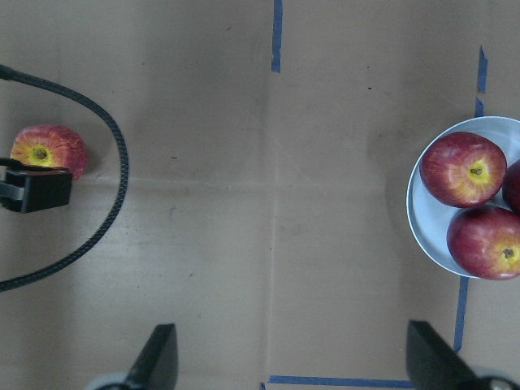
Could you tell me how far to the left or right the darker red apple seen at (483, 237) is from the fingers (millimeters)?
The TCP must translate sideways to align with the darker red apple seen at (483, 237), by 212 millimeters right.
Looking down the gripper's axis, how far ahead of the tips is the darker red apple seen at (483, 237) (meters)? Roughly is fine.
Along the tool axis, the darker red apple seen at (483, 237) sits beyond the tool tip by 0.22 meters.
